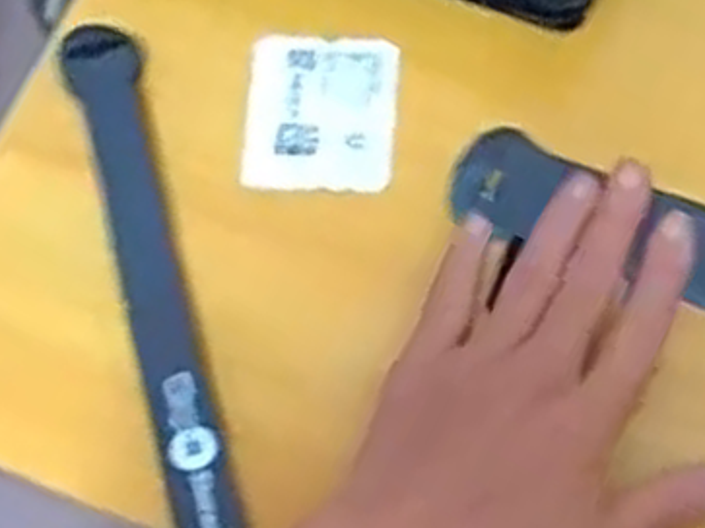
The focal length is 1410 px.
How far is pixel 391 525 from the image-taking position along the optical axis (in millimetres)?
369

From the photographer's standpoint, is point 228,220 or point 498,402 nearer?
point 498,402

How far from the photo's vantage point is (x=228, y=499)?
43.1 cm

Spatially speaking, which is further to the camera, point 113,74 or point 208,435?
point 113,74

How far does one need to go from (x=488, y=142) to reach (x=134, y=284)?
129mm

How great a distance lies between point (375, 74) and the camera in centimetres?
49.9

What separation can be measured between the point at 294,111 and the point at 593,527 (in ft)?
0.601

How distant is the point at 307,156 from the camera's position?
0.487 m

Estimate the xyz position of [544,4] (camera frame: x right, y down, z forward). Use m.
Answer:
(0.064, -0.086, 0.466)

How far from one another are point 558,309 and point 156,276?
0.129 meters

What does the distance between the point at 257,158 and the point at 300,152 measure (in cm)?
1.5

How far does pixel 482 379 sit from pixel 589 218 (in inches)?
2.96

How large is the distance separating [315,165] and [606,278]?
10.9 cm

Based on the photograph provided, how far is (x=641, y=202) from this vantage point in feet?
1.501

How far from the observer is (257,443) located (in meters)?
0.444

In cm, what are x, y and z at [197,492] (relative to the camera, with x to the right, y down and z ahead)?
(-4.7, 6.9, 43.0)

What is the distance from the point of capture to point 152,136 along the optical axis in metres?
0.487

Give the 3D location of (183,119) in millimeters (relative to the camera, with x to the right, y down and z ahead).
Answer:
(-58, -50, 489)

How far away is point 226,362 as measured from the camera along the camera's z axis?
0.453 meters

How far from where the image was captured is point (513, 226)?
1.540 feet

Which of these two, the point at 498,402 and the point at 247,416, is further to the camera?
the point at 247,416
